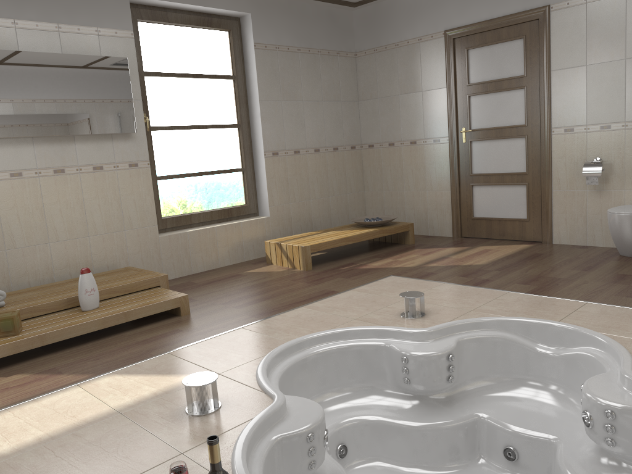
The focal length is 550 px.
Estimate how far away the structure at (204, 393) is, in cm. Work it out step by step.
Endpoints: (201, 371), (201, 415)
Physical size ~ 18.6 cm
Size in the image = 415 - 371 = 44 px
Depth = focal length * physical size / size in the image = 550 * 18.6 / 44 = 232.5 cm
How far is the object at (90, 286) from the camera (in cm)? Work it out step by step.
Endpoints: (84, 267), (90, 310)
Physical size ~ 27.6 cm
Size in the image = sqrt((90 - 84)**2 + (310 - 267)**2) = 43 px
Depth = focal length * physical size / size in the image = 550 * 27.6 / 43 = 353.0 cm
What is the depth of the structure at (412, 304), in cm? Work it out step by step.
Endpoints: (412, 291), (412, 318)
Physical size ~ 16.8 cm
Size in the image = 318 - 291 = 27 px
Depth = focal length * physical size / size in the image = 550 * 16.8 / 27 = 342.2 cm
